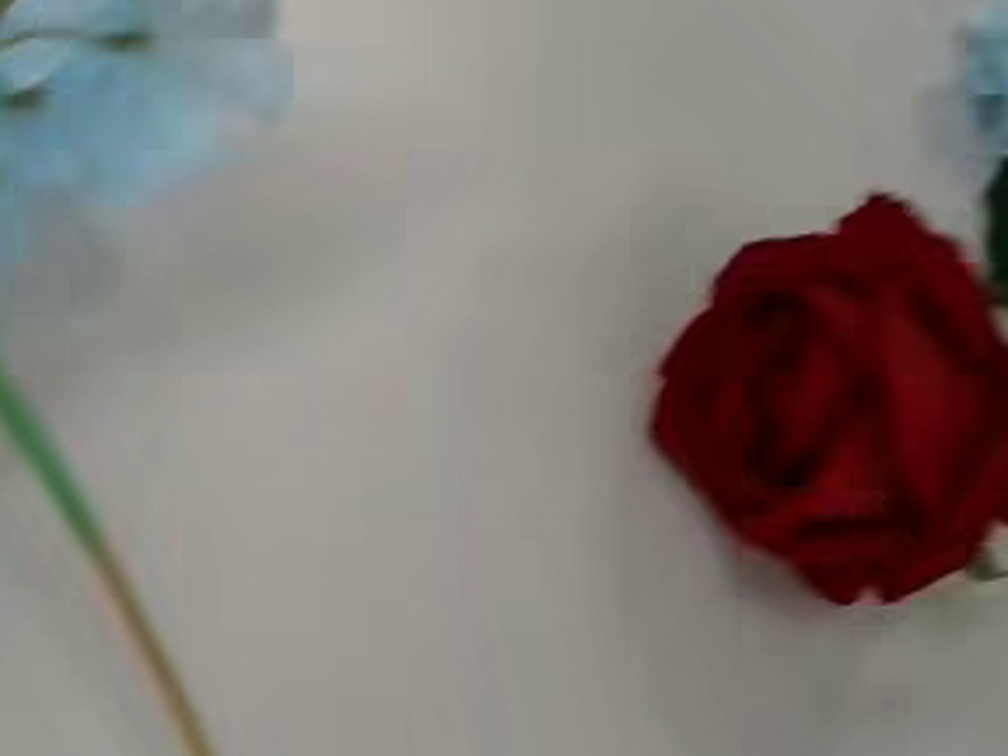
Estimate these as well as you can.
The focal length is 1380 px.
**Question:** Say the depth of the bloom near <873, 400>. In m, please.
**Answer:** 0.285 metres

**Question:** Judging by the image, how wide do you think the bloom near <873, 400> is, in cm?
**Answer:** 7.4 centimetres

